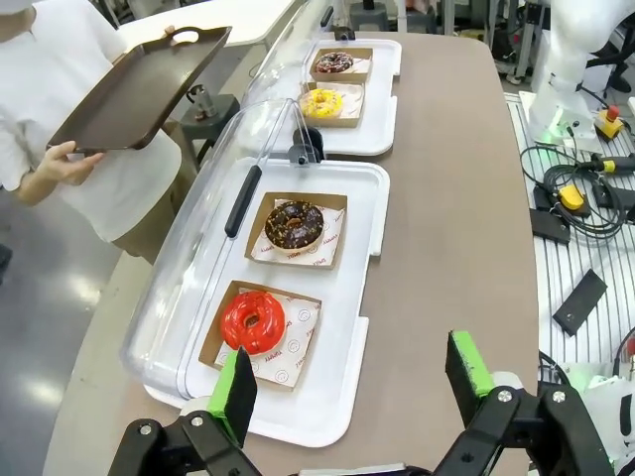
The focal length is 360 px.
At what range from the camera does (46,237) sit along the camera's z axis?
1934 mm

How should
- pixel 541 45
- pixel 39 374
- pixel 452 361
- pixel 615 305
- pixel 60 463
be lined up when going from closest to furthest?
pixel 452 361, pixel 615 305, pixel 60 463, pixel 39 374, pixel 541 45

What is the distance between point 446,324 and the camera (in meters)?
0.470

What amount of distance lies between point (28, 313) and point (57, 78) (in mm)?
1769

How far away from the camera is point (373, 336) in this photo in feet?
1.563

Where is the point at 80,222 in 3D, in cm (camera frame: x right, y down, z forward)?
(-150.7, -13.1, 194.9)

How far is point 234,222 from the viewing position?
36.2 centimetres

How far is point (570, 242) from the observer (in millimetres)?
651

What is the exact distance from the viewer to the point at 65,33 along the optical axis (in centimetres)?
53.4

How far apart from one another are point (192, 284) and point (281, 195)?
0.937ft

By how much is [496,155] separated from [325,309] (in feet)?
1.450

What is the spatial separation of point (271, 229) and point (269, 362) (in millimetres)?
204

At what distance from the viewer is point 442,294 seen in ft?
1.624

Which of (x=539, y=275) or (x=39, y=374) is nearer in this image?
(x=539, y=275)

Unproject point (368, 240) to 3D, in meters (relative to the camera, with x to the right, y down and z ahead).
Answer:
(0.079, -0.004, 0.552)

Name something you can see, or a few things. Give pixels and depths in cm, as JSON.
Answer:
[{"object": "red donut", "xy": [253, 322], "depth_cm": 48.0}, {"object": "metal bench", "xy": [584, 249], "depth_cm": 63.6}]

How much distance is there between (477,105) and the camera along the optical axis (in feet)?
2.310
